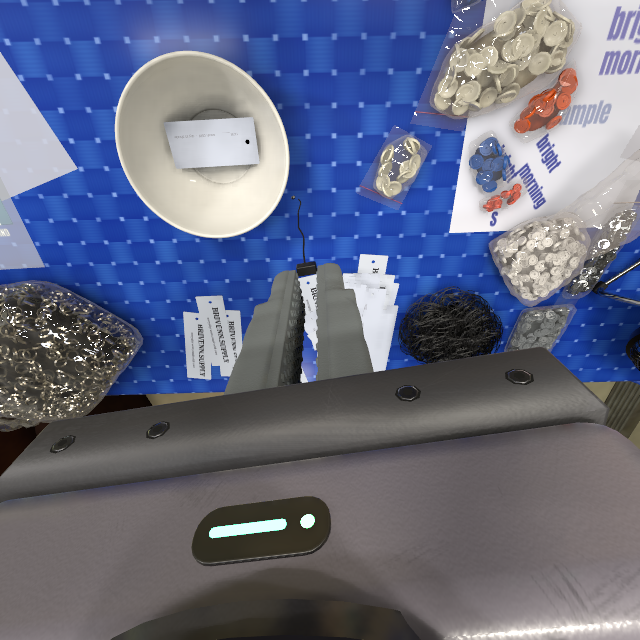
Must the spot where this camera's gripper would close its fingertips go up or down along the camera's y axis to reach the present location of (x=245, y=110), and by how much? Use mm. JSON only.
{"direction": "up", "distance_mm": 183}

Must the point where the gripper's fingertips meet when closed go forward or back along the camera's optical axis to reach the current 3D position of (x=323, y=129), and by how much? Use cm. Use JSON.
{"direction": "forward", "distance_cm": 18.2}

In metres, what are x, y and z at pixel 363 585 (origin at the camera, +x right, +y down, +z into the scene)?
(0.005, 0.030, 0.041)

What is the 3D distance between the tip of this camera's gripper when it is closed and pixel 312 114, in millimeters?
258

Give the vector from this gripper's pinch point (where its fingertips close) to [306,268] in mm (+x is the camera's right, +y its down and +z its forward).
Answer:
(-2, -9, -8)

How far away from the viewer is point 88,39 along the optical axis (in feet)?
1.06

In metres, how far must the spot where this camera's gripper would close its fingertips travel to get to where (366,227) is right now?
0.26

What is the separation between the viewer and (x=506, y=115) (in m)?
0.36

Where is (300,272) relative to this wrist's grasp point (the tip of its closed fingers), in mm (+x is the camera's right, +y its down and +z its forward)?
(-5, -8, -7)

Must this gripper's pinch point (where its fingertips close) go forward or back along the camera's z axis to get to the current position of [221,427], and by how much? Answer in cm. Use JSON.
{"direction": "back", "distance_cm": 11.5}

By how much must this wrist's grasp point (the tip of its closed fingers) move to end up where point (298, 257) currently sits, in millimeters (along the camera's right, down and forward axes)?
(-22, -61, 254)

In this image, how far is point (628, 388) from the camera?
1050mm

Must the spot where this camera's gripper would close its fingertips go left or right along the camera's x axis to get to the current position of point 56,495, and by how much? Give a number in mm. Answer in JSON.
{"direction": "left", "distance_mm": 41}

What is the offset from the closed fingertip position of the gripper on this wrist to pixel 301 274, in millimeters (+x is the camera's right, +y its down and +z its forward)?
(-5, -7, -6)

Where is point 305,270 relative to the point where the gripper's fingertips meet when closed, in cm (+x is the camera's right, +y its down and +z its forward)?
(-0.3, -0.8, -0.7)

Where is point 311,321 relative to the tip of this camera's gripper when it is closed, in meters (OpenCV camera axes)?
(-0.007, 0.018, 0.302)

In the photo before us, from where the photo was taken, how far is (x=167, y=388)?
21.49 inches
